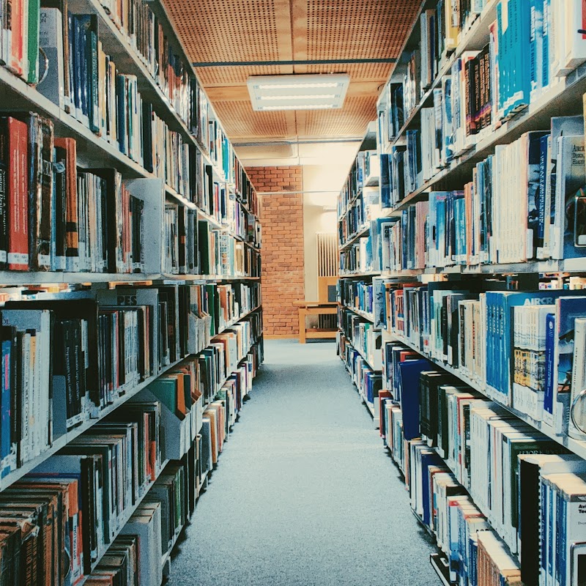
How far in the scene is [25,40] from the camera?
1.07 meters

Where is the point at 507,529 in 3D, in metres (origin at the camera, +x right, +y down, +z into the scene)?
(0.57, 0.63, 1.43)

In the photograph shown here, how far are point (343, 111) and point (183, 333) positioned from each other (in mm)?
4836

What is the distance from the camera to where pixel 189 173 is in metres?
2.94

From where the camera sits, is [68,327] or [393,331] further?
[393,331]

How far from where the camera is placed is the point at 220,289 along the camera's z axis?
4059mm

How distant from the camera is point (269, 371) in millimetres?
6863

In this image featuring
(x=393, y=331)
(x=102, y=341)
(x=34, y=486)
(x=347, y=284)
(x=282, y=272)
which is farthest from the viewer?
(x=282, y=272)

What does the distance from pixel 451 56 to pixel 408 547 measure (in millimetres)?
2004

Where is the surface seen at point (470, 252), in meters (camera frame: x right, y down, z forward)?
(0.59, -0.14, 1.79)

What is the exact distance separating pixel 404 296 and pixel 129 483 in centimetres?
172

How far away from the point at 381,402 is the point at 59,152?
9.37ft

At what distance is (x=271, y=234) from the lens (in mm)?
10312

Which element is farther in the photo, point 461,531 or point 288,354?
point 288,354

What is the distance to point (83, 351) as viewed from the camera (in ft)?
4.48

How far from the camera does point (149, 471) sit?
201cm

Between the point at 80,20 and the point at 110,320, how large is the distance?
0.85m

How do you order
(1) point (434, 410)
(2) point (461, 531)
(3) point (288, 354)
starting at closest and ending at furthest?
(2) point (461, 531), (1) point (434, 410), (3) point (288, 354)

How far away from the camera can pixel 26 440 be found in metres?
1.07

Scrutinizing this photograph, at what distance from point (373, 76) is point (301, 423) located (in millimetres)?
3537

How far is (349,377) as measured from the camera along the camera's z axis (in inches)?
250

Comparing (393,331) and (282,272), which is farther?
(282,272)

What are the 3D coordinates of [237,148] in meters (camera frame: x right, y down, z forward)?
(-0.86, -2.25, 8.33)
